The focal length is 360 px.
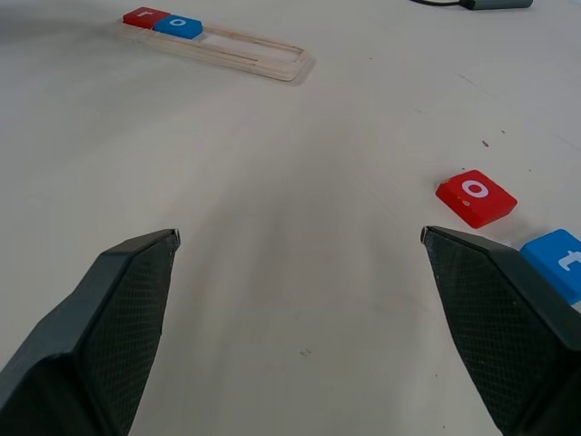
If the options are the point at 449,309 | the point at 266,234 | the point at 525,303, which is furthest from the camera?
the point at 266,234

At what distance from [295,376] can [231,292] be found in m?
0.042

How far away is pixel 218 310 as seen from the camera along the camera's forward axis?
0.467ft

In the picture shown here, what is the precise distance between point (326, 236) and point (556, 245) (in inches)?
4.30

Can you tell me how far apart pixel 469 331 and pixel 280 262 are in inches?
3.61

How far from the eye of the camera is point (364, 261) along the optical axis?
0.538ft

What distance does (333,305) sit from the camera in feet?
0.483

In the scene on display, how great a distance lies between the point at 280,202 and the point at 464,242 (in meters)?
0.112

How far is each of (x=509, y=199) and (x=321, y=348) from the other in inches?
5.23

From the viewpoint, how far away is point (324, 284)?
0.154 metres

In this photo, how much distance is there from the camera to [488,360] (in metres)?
0.073

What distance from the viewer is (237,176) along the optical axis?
196 millimetres

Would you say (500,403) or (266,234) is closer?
(500,403)

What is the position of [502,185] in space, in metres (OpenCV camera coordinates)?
(0.133, -0.020, 0.217)

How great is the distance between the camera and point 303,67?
0.291 metres

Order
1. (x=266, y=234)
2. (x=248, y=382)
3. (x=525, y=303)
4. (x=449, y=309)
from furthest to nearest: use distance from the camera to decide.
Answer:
(x=266, y=234) → (x=248, y=382) → (x=449, y=309) → (x=525, y=303)

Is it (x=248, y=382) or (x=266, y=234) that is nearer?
(x=248, y=382)

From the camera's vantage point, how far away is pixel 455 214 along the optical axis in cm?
19.3

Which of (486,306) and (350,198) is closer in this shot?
(486,306)

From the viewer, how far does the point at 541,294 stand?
0.064 m

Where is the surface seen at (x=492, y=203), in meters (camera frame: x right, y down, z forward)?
(0.109, -0.008, 0.187)

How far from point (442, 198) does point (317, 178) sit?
0.231ft

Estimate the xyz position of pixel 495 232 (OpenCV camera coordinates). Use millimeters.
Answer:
(111, 7, 187)
